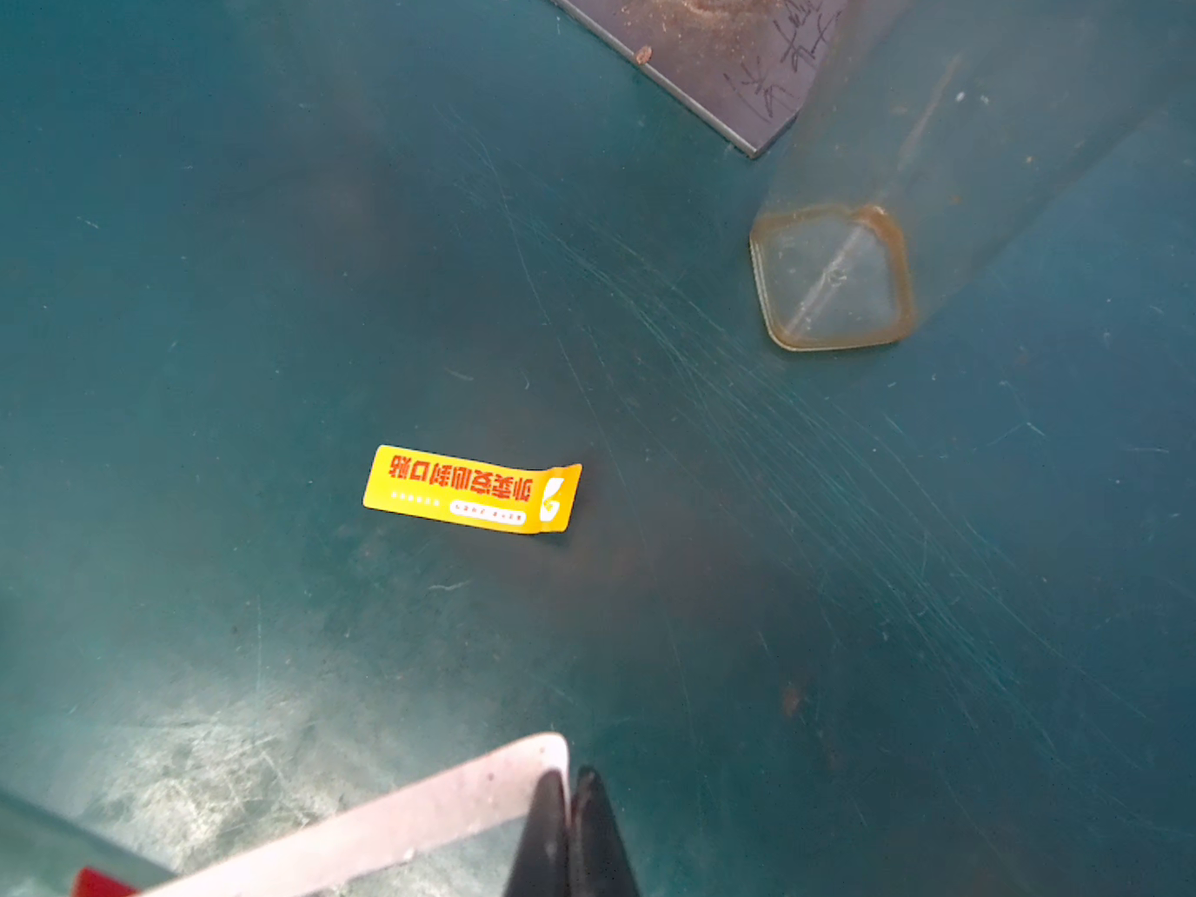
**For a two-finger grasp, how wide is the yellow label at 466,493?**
It's about 2.1 centimeters across.

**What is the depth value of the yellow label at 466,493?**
I'd say 20.4 centimeters.

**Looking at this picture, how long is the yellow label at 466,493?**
Around 7.3 centimeters long.

